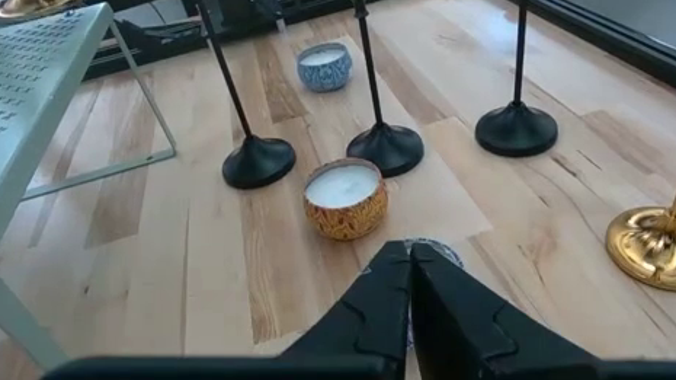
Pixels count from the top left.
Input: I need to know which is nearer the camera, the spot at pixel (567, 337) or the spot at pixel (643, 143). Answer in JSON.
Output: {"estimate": "spot at pixel (567, 337)"}
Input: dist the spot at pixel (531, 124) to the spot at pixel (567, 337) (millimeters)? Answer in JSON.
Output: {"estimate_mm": 194}
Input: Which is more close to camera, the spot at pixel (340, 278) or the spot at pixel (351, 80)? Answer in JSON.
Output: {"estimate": "spot at pixel (340, 278)"}
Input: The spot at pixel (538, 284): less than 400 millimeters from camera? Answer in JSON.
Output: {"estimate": true}
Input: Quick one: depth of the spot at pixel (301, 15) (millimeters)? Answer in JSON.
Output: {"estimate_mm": 727}
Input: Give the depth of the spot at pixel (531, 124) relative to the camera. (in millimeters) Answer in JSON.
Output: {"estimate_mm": 383}
